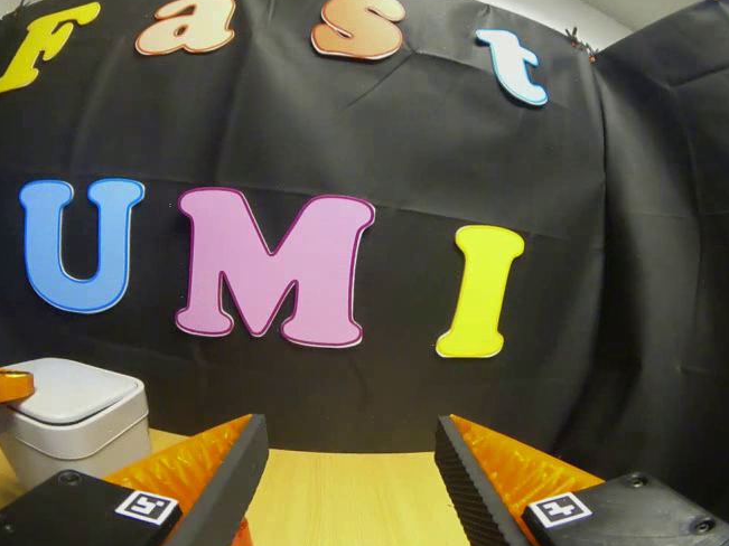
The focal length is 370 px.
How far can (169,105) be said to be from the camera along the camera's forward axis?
21.87 inches

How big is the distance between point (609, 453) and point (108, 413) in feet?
3.235

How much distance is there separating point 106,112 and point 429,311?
80.6 centimetres

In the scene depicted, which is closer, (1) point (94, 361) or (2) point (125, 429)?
(2) point (125, 429)

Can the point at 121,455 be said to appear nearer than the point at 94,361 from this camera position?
Yes

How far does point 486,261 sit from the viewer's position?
67.2 centimetres

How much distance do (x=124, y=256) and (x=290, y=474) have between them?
0.586 meters

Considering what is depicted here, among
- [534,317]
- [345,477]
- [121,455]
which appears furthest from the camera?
[534,317]

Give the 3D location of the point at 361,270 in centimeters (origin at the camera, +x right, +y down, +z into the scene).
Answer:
(-0.6, -0.5, 62.7)

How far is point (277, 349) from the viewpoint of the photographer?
2.068 ft

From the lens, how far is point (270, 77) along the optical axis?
595 millimetres

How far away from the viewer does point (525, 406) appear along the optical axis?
29.25 inches

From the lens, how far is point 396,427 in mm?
703

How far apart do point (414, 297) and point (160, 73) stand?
744mm

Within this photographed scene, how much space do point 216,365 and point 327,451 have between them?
33.5cm

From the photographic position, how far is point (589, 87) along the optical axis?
0.775 m

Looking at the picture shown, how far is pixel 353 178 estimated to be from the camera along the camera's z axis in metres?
0.618

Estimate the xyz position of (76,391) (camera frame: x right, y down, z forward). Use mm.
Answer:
(-358, 171, 316)

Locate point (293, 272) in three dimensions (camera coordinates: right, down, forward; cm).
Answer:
(-12.1, -0.1, 60.6)

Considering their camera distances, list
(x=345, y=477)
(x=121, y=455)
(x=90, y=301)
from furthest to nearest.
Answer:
(x=345, y=477) > (x=90, y=301) > (x=121, y=455)

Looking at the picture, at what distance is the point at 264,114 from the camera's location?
0.593m

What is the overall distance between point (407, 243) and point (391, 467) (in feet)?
1.782

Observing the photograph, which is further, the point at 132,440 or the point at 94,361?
the point at 94,361
